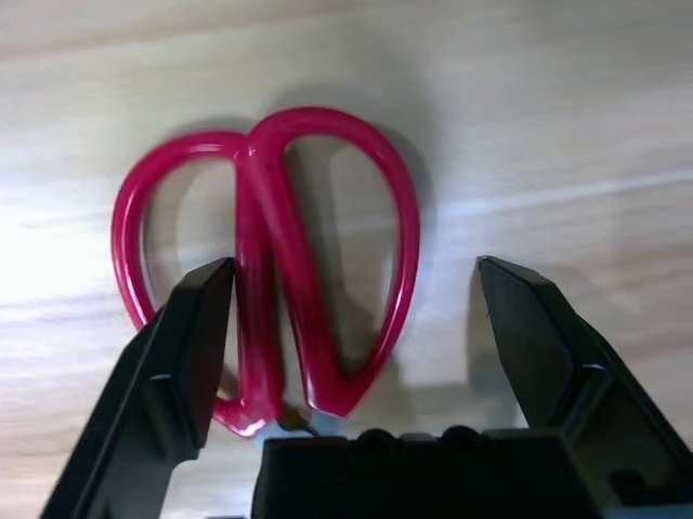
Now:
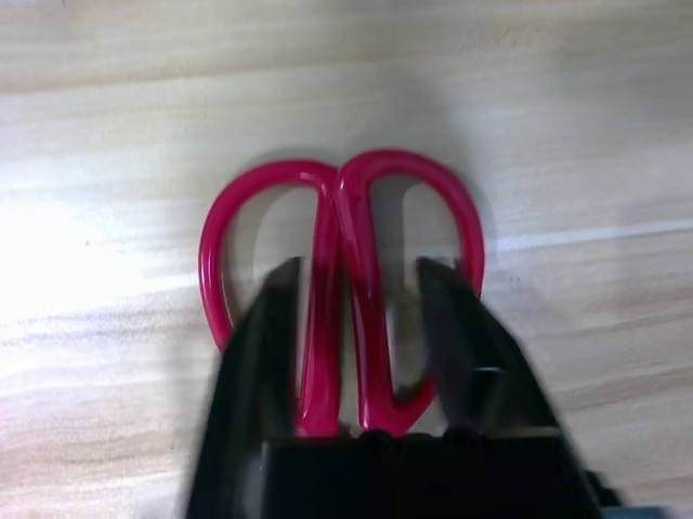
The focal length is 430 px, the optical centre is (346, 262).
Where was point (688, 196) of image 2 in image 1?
[672, 148]
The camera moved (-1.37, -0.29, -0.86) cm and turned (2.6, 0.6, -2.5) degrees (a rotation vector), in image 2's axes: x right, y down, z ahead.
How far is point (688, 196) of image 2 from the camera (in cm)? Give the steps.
In image 1: (672, 148)
Lens distortion: small
Corrected for the turn = (672, 148) rotated by (-2.6, -0.6, 2.5) degrees = (666, 183)
Parallax in x = 666 - 688 = -22 px
Pixels from centre = 666 - 346 = 320 px
Depth = (focal length * move right - pixels from centre * move ahead) / parallax = (430 * (-1.37) - 320 * (-0.86)) / (-22) = (-589.1 - (-275.2)) / (-22) = -313.9 / (-22) = 14.3 cm
